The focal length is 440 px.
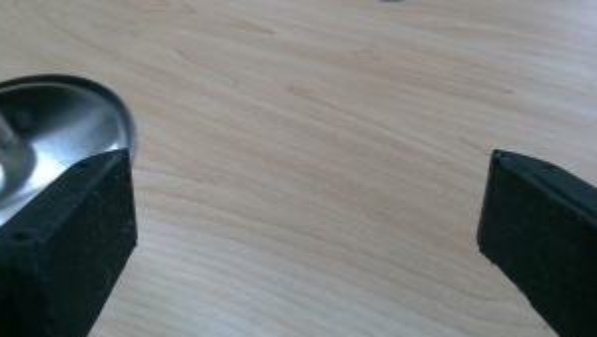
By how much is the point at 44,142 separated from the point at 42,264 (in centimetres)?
22.8

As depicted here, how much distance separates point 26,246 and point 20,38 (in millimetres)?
336

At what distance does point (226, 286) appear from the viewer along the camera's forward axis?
0.212m

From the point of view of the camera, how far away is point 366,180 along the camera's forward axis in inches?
9.94

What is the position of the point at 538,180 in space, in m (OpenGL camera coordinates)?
(0.045, -0.002, -0.085)

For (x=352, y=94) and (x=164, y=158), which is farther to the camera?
(x=352, y=94)

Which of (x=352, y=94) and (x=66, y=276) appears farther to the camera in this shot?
(x=352, y=94)

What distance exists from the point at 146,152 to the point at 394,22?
0.218 m

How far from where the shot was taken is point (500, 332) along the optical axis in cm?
20.5

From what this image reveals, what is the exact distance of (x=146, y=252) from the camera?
0.720 ft

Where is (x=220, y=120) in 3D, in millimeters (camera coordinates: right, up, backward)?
(-50, 31, -276)

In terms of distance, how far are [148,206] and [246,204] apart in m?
0.054

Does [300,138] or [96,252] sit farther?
[300,138]

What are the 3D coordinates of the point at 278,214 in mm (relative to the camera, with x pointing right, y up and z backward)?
(-11, -24, -237)

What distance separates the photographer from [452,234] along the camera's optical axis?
23.4 centimetres

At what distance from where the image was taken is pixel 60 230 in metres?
0.066

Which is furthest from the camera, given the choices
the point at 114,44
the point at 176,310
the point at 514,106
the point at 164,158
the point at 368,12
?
the point at 368,12

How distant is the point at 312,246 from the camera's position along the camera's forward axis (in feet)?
0.741

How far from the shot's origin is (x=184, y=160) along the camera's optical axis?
25.6 cm

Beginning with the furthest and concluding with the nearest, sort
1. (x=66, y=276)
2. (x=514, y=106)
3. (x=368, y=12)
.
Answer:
(x=368, y=12)
(x=514, y=106)
(x=66, y=276)

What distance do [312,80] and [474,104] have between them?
0.108 metres

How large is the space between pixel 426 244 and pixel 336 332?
66mm

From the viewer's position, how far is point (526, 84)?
0.306 m
